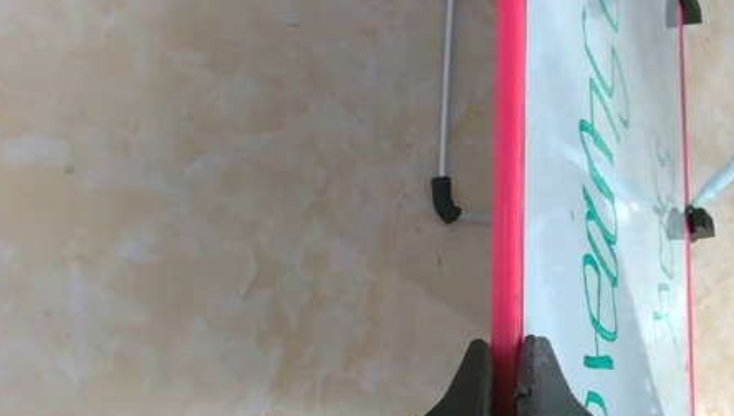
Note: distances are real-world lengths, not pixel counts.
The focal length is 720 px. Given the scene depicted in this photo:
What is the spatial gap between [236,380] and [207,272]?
5.2cm

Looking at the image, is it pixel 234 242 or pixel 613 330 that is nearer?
pixel 613 330

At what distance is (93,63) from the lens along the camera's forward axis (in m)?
0.363

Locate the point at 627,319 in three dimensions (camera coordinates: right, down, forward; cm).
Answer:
(8.6, 3.7, 22.6)

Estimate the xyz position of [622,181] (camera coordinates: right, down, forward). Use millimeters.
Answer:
(88, -9, 237)

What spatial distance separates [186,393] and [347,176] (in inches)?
5.13

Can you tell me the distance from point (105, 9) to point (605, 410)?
0.298 metres

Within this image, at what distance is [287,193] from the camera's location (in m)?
0.372

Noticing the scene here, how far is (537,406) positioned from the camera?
9.8 centimetres

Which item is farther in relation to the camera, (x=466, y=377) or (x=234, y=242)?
(x=234, y=242)

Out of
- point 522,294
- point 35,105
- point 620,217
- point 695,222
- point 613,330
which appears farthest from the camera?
point 695,222

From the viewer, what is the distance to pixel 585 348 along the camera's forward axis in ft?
0.588

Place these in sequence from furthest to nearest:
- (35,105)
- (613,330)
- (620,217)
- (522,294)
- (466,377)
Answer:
(35,105)
(620,217)
(613,330)
(522,294)
(466,377)

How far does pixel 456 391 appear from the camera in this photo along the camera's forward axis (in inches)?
4.27

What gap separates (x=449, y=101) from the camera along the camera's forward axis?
41.0 cm

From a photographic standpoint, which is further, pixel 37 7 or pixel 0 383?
pixel 37 7

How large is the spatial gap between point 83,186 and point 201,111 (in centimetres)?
6.3

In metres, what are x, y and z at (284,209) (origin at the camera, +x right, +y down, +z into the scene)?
(-0.039, 0.002, 0.370)

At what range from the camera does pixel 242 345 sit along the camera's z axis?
13.74 inches

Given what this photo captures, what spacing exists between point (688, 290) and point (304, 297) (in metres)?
0.219

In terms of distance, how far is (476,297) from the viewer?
38.6cm

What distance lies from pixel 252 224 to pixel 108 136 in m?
0.073

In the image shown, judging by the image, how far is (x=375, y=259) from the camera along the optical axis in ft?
1.234
